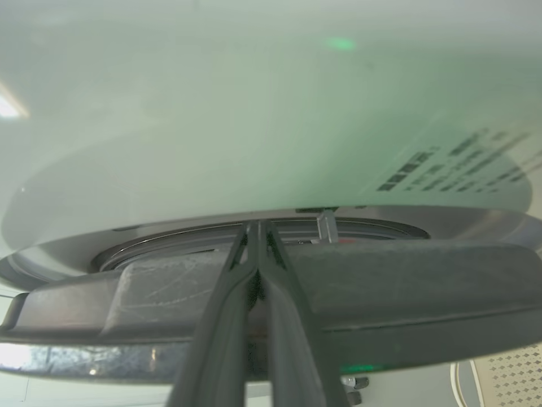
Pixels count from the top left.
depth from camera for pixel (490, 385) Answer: approximately 15.7 in
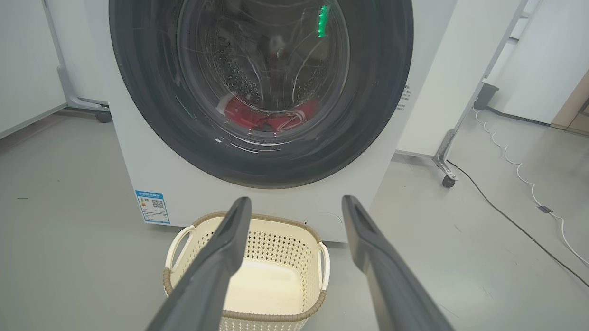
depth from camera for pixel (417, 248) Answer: approximately 28.8 in
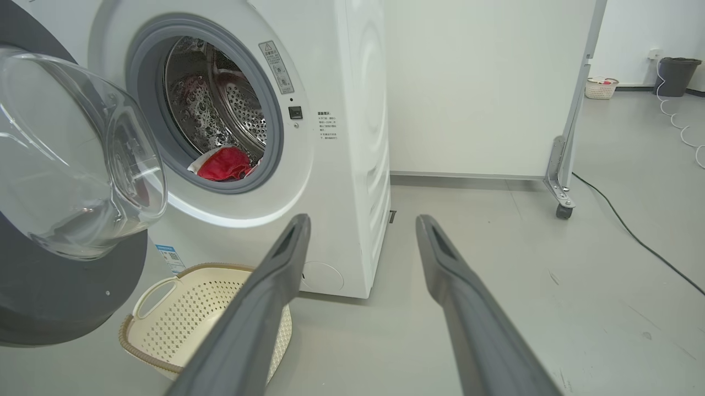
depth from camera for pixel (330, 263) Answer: approximately 24.5 in
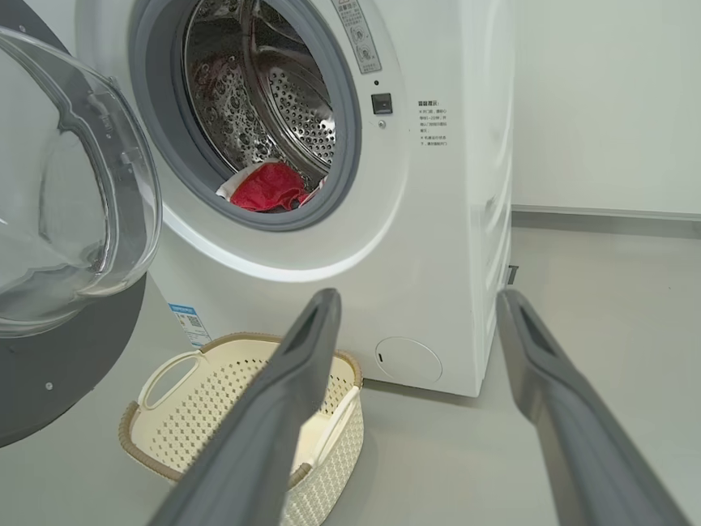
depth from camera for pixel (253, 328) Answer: approximately 28.6 in
